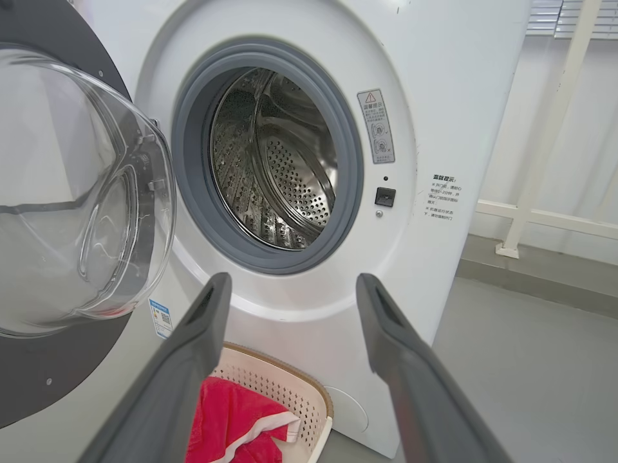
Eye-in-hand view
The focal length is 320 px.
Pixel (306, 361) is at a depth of 0.519 m.
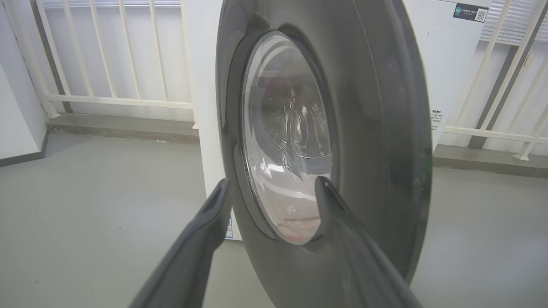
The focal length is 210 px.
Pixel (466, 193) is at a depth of 1.050 m.
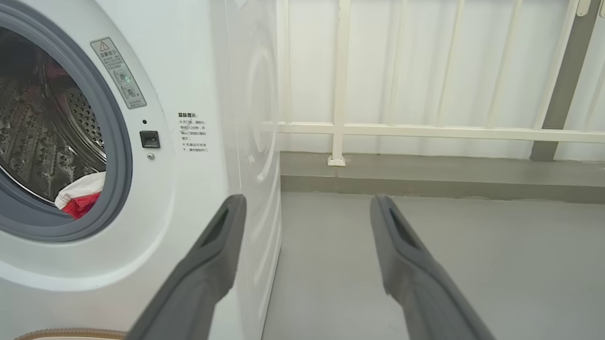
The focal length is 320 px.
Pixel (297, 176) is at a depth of 1.212 m.
